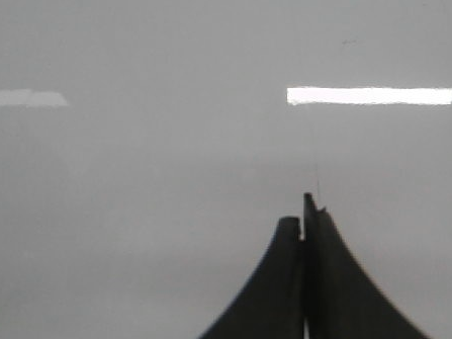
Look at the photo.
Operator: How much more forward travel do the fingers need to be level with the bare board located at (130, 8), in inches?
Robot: 9.1 in more.
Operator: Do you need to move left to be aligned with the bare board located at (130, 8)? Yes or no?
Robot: yes
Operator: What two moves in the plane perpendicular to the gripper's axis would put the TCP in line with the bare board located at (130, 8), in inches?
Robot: It's 4.5 in to the left and 0.9 in up in the gripper's frame.
